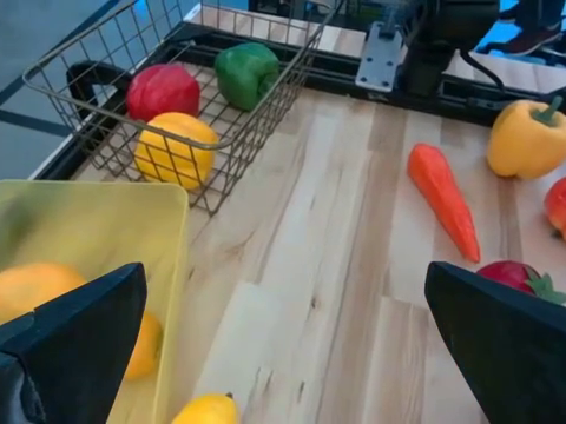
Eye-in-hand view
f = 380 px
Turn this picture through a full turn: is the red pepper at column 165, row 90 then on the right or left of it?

left

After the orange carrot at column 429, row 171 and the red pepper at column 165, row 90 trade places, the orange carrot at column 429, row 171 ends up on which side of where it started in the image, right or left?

left

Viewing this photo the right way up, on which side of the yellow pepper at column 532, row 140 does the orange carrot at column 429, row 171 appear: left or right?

left

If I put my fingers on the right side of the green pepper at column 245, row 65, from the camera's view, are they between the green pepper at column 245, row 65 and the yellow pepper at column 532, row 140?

yes

